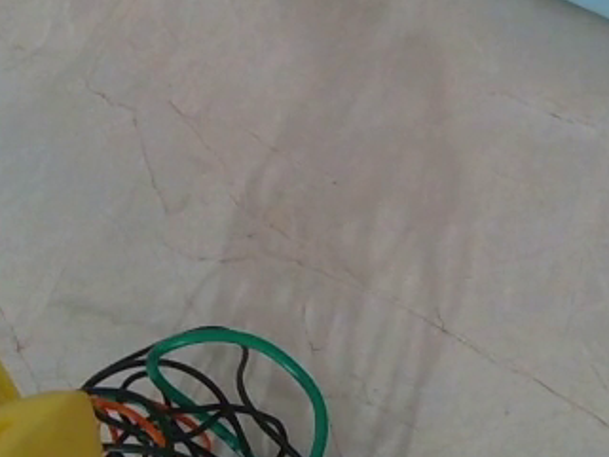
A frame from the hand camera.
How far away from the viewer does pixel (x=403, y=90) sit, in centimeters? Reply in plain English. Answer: The distance between the lens and pixel (x=403, y=90) is 26.5 cm.
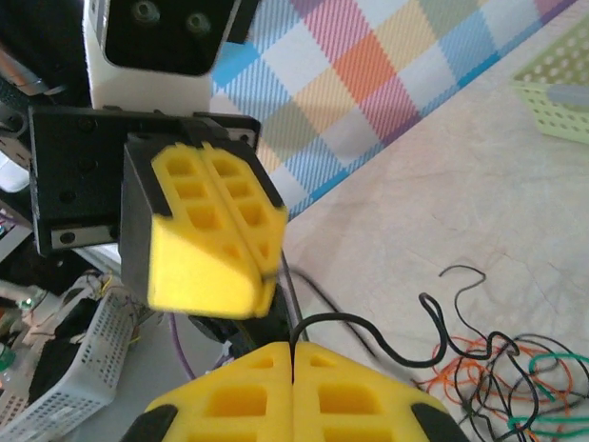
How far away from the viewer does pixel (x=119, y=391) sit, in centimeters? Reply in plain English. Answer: The distance between the lens and pixel (x=119, y=391) is 64.4 cm.
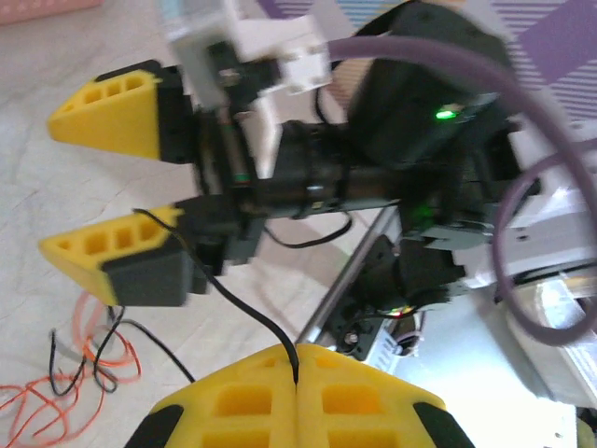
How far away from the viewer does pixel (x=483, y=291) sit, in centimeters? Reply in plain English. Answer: The distance between the lens and pixel (x=483, y=291) is 70.7 cm.
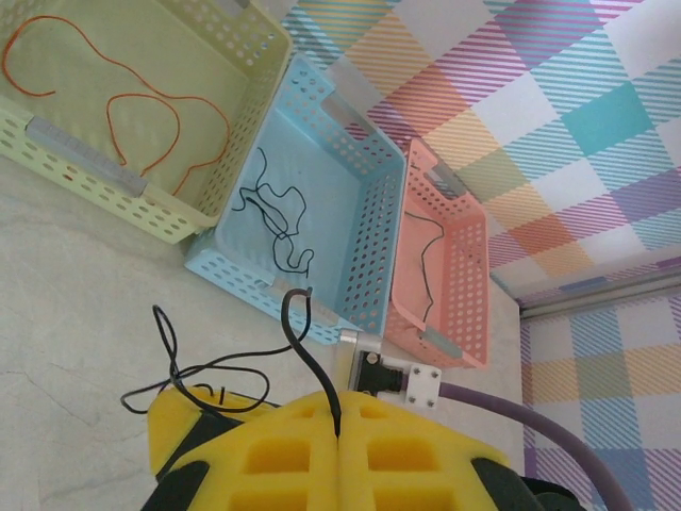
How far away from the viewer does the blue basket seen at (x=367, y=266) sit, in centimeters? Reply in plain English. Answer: The distance between the lens and the blue basket seen at (x=367, y=266) is 51.6 cm.
